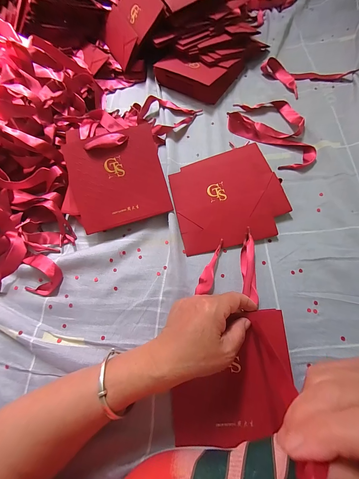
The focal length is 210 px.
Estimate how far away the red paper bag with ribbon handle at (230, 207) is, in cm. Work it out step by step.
Opposite edges: (175, 214), (282, 187)
Real span: about 16.8 cm
Span in the image = sqrt((282 - 175)^2 + (214 - 187)^2) = 110 px
Depth = focal length * real span / span in the image = 210 * 16.8 / 110 = 32.1 cm
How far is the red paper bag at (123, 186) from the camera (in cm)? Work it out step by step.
Opposite edges: (77, 130), (104, 231)
Real span: about 16.1 cm
Span in the image = sqrt((104 - 77)^2 + (231 - 130)^2) = 105 px
Depth = focal length * real span / span in the image = 210 * 16.1 / 105 = 32.2 cm
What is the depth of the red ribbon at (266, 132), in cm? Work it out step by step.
Opposite edges: (234, 105), (311, 165)
Real span: about 17.7 cm
Span in the image = sqrt((311 - 234)^2 + (165 - 105)^2) = 98 px
Depth = focal length * real span / span in the image = 210 * 17.7 / 98 = 37.9 cm
